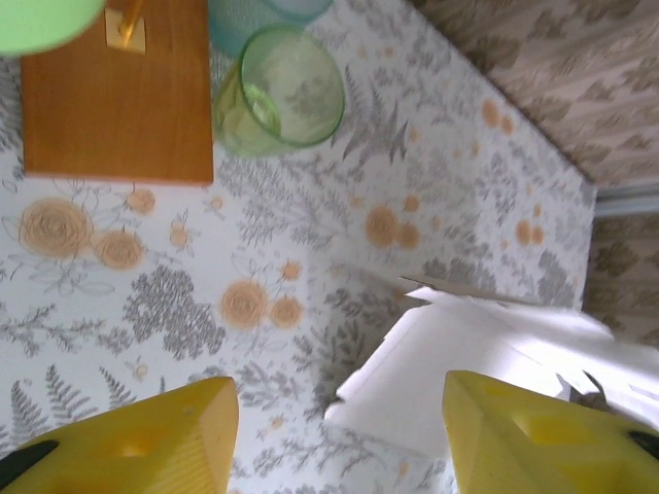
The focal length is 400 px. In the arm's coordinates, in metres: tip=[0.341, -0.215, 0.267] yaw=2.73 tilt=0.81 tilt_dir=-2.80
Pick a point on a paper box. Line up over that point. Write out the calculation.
Paper box: pixel (392, 383)
Going straight down, the gripper lands at: (133, 315)
Offset right in the picture ≈ 0.229 m
Offset up in the picture ≈ -0.079 m
Picture right, in the arm's axes = (cos(yaw), sin(yaw)) = (cos(2.73), sin(2.73)) = (-0.916, 0.400)
Picture up, in the arm's axes = (-sin(yaw), cos(yaw)) = (-0.400, -0.916)
Move = offset right × picture right + offset up × picture up = 0.229 × (-0.916, 0.400) + (-0.079) × (-0.400, -0.916) = (-0.178, 0.164) m
Goal = tip + move = (0.341, -0.215) + (-0.178, 0.164) = (0.163, -0.051) m
Length of the move = √((-0.178)² + 0.164²) = 0.242 m
Lined up before moving (within 0.02 m)? 0.242 ≥ 0.02, so no
